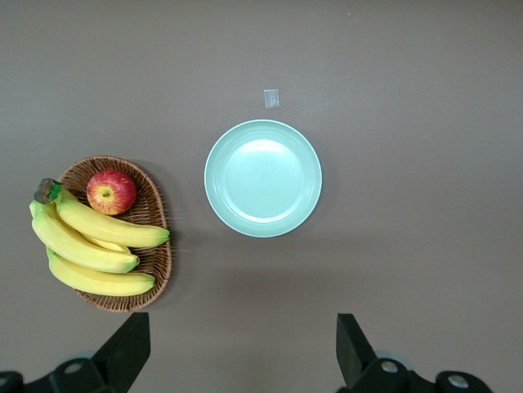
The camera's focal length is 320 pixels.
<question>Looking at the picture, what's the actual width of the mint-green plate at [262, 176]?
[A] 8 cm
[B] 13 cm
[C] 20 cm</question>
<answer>[C] 20 cm</answer>
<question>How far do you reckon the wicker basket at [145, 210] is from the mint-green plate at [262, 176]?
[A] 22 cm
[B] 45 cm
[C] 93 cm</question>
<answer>[A] 22 cm</answer>
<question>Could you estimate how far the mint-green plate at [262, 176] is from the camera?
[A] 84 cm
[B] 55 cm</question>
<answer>[B] 55 cm</answer>
